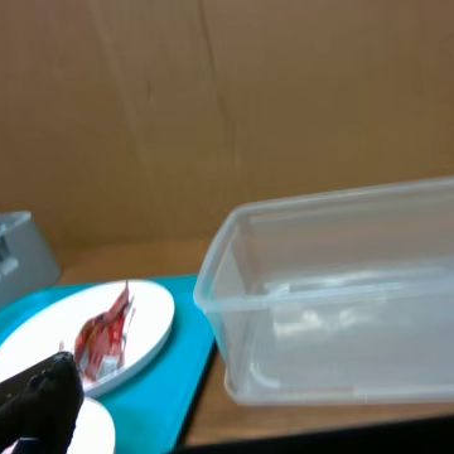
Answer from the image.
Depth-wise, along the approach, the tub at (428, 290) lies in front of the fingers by 14.9 cm.
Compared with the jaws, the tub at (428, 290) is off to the right.
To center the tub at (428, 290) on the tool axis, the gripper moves 9.8 cm to the right and 7.5 cm down.
